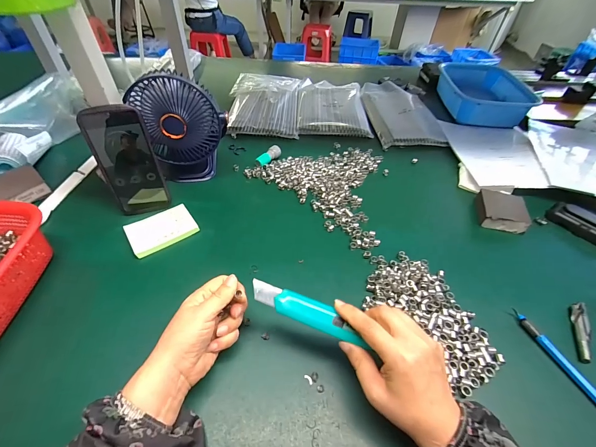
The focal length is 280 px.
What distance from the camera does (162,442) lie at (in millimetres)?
223

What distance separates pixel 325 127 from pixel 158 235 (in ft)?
1.519

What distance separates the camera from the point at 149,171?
17.45 inches

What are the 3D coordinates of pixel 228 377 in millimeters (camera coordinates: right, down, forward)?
(-75, 168, 304)

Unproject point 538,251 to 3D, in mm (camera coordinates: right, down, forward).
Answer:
(395, 46, 458)

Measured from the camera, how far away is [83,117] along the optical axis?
0.376m

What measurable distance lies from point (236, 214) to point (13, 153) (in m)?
0.444

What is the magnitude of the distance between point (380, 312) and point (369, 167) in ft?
1.277

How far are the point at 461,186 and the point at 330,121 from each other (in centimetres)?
34.0

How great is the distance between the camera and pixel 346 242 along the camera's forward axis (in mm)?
446

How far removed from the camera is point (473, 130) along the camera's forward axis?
0.773 meters

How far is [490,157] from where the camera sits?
0.633m

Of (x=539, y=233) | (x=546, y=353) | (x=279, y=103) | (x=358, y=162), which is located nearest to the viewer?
(x=546, y=353)

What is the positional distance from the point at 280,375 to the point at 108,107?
410 millimetres

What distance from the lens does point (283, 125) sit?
0.685 meters

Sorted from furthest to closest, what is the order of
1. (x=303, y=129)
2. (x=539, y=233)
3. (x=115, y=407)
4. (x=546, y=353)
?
(x=303, y=129), (x=539, y=233), (x=546, y=353), (x=115, y=407)

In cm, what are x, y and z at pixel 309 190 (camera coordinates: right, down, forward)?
(2.2, -6.2, 52.8)

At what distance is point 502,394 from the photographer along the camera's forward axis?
1.199ft

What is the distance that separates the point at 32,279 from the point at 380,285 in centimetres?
45.9

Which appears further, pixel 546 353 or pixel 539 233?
pixel 539 233

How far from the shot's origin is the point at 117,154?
41.3 centimetres

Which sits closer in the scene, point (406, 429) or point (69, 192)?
point (406, 429)

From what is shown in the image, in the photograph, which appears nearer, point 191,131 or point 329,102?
point 191,131
